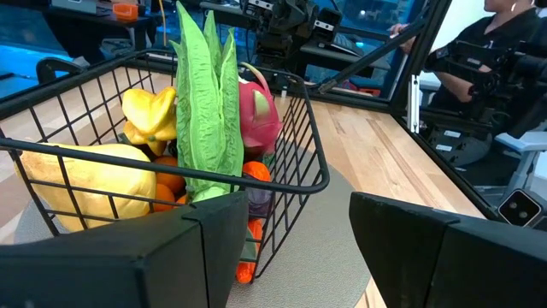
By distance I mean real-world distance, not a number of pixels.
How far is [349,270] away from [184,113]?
22.5 cm

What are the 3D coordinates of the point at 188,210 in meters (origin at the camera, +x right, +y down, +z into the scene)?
(-0.024, 0.015, 0.074)

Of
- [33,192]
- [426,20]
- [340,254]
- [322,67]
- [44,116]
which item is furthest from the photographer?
[322,67]

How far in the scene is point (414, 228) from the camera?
0.07m

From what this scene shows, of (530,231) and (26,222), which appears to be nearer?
(530,231)

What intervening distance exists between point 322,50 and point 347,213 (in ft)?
3.13

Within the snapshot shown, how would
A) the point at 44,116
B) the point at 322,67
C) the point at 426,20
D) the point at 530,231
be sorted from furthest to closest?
the point at 322,67, the point at 426,20, the point at 44,116, the point at 530,231

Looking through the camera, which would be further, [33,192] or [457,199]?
[457,199]

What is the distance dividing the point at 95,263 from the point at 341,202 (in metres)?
0.35

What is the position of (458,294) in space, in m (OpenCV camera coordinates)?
(0.040, 0.031, 0.060)

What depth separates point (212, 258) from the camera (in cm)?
7.0

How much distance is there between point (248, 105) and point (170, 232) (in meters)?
0.30

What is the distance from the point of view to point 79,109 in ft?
1.42

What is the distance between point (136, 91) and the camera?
1.058 feet

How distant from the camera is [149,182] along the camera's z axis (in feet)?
0.82

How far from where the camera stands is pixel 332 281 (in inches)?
10.37

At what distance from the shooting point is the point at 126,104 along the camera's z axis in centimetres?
30.6

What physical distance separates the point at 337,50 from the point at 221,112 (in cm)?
101.7

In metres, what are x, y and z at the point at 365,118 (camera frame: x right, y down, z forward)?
(0.217, -0.089, 0.672)

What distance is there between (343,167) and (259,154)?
0.14 meters

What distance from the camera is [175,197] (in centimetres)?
29.0

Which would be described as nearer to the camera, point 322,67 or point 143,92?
point 143,92

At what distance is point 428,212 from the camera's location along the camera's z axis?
0.07 metres
